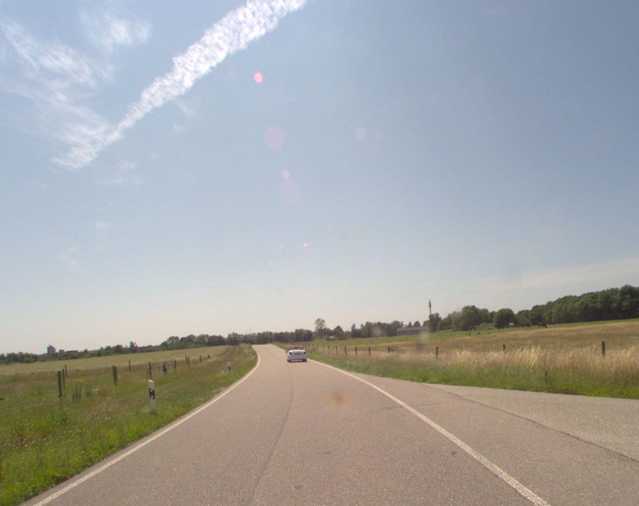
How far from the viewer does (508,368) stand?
14.5 meters

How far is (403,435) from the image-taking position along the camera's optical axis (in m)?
6.87

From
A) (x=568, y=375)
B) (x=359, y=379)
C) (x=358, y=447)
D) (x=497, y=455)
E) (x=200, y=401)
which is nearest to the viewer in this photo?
(x=497, y=455)

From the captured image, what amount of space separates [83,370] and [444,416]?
58890mm

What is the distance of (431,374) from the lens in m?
17.3

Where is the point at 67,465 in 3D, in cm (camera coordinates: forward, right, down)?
(625, -368, 303)

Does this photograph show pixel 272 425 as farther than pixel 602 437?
Yes

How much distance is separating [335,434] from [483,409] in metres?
3.95

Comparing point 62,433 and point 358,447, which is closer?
point 358,447

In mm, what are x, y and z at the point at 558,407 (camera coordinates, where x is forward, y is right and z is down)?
(9097, 5078, 3216)

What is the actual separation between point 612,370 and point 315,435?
8.98 metres

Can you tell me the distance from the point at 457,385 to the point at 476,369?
3.79 feet

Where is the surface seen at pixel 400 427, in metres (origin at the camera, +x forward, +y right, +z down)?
(7.59, 1.43, 3.04)

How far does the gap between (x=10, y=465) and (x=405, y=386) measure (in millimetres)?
11643

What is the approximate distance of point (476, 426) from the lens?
7445 millimetres

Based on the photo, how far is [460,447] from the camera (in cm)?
594

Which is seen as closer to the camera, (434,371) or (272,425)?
(272,425)

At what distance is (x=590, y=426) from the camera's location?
7.22 m

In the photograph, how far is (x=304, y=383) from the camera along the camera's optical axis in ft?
59.0

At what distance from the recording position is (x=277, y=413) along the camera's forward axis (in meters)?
9.99

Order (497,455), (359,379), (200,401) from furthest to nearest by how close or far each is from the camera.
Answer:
(359,379) > (200,401) > (497,455)

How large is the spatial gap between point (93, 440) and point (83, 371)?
175 ft

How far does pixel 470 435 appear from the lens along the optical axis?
22.1 ft
